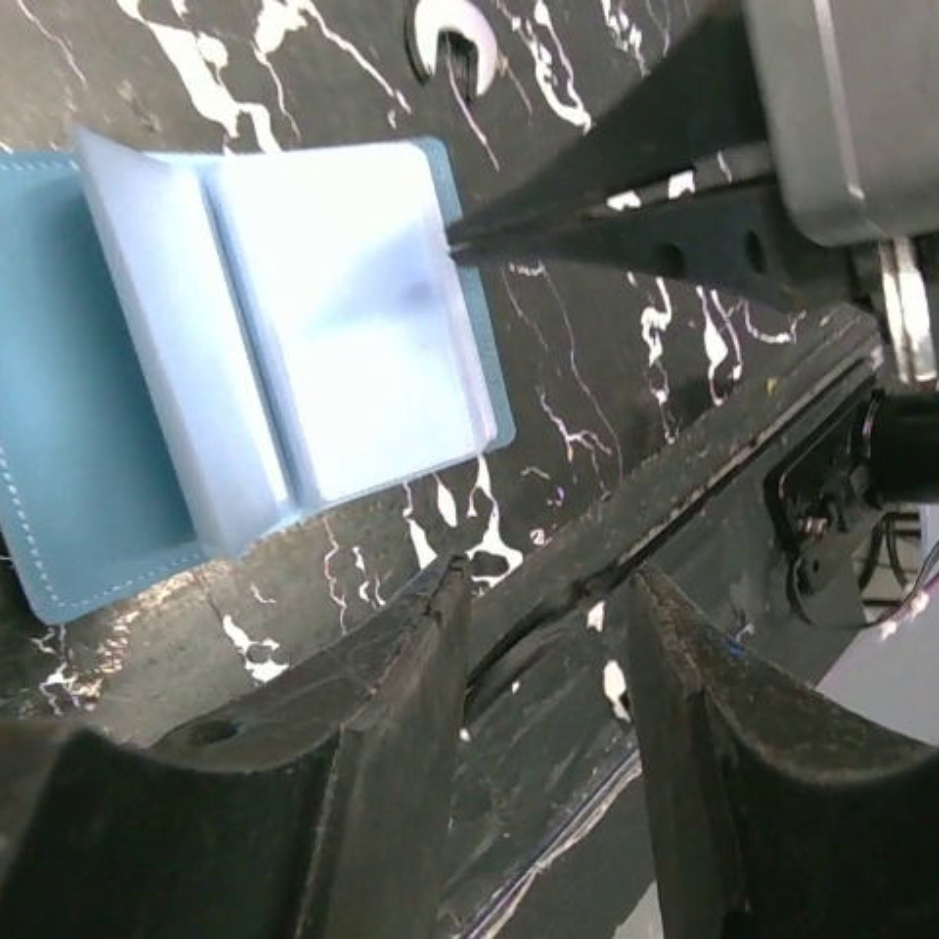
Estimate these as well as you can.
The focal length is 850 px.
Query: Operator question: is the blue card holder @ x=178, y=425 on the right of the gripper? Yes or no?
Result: No.
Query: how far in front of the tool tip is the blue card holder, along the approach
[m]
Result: ~0.052 m.
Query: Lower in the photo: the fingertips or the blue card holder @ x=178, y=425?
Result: The fingertips.
